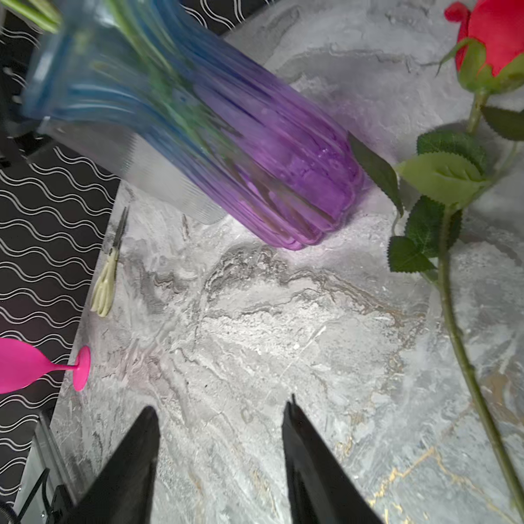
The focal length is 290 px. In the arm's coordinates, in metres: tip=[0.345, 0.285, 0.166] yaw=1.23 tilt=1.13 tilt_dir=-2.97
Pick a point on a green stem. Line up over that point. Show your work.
Green stem: pixel (504, 461)
Where the gripper would land: (384, 410)
Gap right in the picture: about 0.053 m
Gap up in the picture: about -0.020 m
Picture right, in the arm's axes = (cos(yaw), sin(yaw)) = (cos(1.23), sin(1.23)) = (0.334, 0.942)
Picture up, in the arm's axes = (-sin(yaw), cos(yaw)) = (-0.942, 0.334)
Move = gap right * picture right + gap up * picture up = 0.053 * (0.334, 0.942) + (-0.020) * (-0.942, 0.334) = (0.037, 0.043) m
Target = tip + move = (0.345, 0.285) + (0.037, 0.043) = (0.382, 0.328) m
Length of the move = sqrt(0.037^2 + 0.043^2) = 0.057 m
Already lined up (within 0.02 m)? 0.057 >= 0.02, so no
